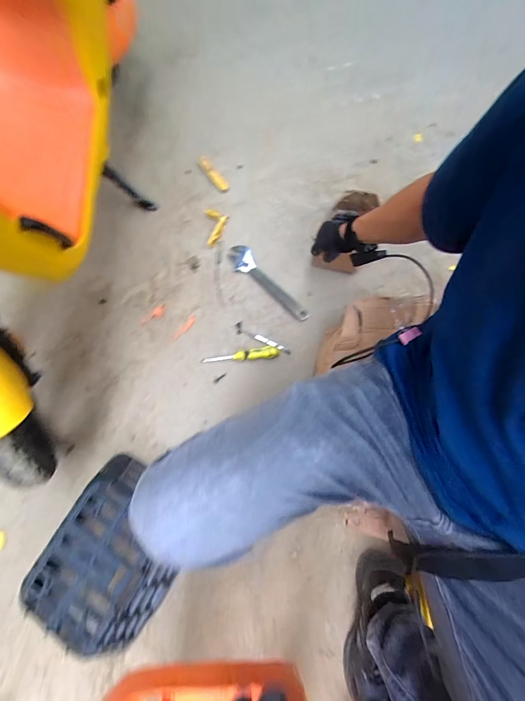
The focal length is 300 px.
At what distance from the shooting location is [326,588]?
0.670 meters

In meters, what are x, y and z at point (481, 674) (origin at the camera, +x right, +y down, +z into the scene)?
(0.226, 0.333, 0.308)

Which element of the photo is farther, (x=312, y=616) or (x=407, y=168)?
(x=407, y=168)

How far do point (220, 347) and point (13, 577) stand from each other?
0.662 metres

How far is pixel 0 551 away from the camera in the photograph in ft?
2.174

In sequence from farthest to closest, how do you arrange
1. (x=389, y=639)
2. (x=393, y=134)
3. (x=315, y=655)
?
(x=393, y=134) → (x=315, y=655) → (x=389, y=639)

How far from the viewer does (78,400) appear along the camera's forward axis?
0.775 meters

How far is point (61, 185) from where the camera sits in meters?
0.976

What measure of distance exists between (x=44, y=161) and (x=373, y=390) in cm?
115.1

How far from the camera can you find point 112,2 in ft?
2.751

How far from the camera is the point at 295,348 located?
0.803 m

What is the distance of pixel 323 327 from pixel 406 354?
0.415m

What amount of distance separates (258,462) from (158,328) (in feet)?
2.059

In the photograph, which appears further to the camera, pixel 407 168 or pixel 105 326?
pixel 407 168

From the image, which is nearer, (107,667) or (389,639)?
(389,639)

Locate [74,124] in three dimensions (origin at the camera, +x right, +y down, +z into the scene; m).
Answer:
(-0.483, -0.579, 0.766)

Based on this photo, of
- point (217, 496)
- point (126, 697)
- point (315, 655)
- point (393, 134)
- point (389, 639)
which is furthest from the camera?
point (393, 134)

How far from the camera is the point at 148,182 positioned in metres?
0.957

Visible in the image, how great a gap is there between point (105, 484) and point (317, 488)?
0.483 meters

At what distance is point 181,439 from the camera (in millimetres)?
753

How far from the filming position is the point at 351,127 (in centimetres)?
94.3

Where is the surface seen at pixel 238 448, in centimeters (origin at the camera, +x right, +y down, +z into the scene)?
(-2.5, 10.2, 31.0)

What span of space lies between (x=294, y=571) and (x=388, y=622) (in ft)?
0.737
